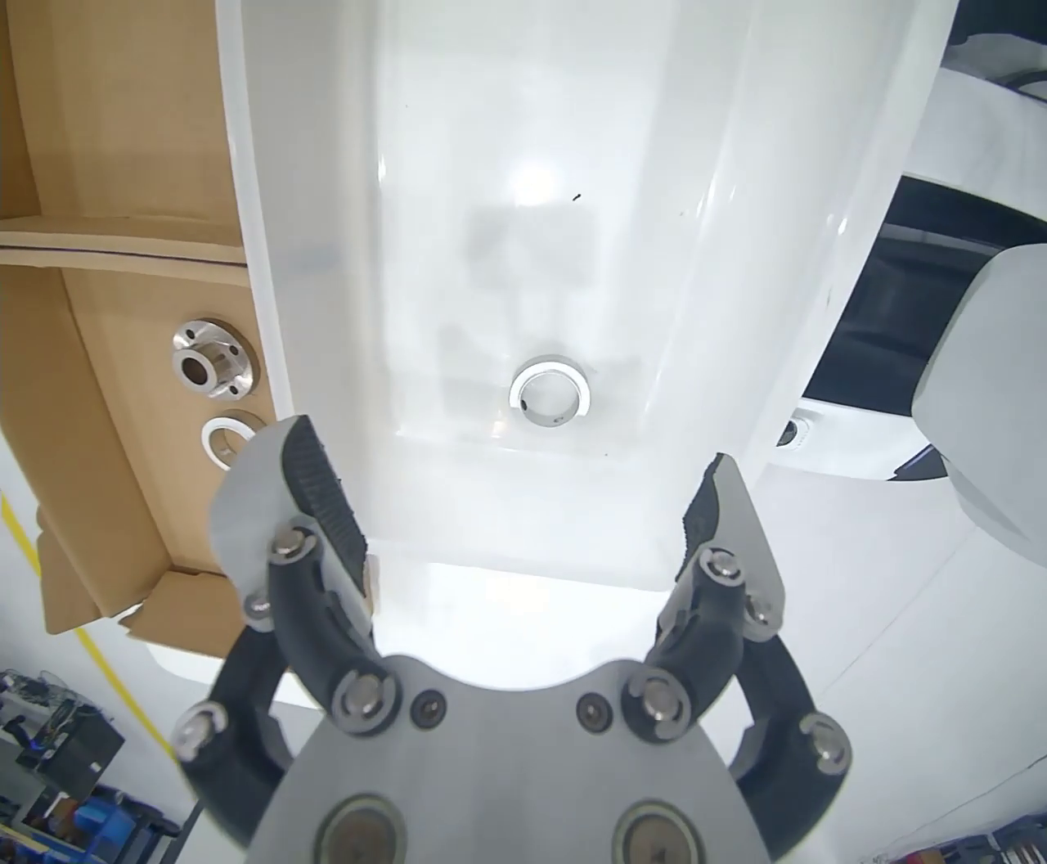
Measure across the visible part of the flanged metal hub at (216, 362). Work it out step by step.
Real size: about 5.1 cm
Endpoints: (216, 319), (216, 398)
Apparent size = 398 - 319 = 79 px
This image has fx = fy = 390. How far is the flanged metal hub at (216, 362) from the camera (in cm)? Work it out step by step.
Distance from the camera = focal length * real size / apparent size = 390 * 5.1 / 79 = 25.2 cm
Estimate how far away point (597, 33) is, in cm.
16.4
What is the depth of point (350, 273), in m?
0.218
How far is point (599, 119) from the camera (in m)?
0.181
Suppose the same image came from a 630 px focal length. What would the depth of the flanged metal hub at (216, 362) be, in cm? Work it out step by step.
Distance from the camera = focal length * real size / apparent size = 630 * 5.1 / 79 = 40.7 cm
